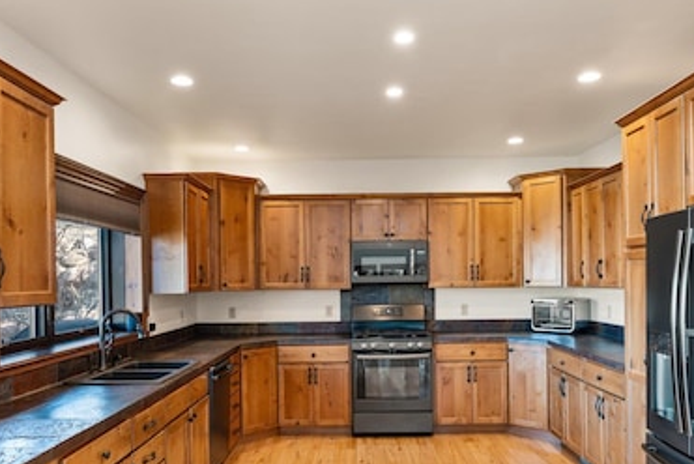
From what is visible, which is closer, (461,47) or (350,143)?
(461,47)

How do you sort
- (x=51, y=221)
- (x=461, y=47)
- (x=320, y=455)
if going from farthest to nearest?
(x=320, y=455)
(x=461, y=47)
(x=51, y=221)

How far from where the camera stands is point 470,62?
3.10m

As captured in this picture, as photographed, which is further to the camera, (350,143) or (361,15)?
(350,143)

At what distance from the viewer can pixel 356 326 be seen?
5.31 meters

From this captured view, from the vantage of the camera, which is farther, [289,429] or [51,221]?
[289,429]

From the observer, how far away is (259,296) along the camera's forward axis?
5.40 meters

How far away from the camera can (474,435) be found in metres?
4.64

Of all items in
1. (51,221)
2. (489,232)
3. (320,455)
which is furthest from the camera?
(489,232)

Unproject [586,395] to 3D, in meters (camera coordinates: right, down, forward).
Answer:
(1.83, 1.26, 3.72)

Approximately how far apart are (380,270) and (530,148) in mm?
1926

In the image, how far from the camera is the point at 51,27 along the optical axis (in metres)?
2.70

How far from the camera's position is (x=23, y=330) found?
2.90 metres

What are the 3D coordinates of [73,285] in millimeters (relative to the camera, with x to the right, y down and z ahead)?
(-1839, 375, 3451)

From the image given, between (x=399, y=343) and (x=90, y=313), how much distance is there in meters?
2.65

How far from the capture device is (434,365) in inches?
187

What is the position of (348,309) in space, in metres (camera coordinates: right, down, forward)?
(0.03, 0.85, 5.38)

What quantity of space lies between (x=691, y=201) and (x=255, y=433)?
390 centimetres

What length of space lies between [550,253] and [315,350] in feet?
8.07

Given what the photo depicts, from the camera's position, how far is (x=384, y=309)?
17.3 ft

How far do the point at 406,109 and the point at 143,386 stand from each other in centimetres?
263

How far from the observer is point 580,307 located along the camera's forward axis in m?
5.03

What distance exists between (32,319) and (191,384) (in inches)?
38.9
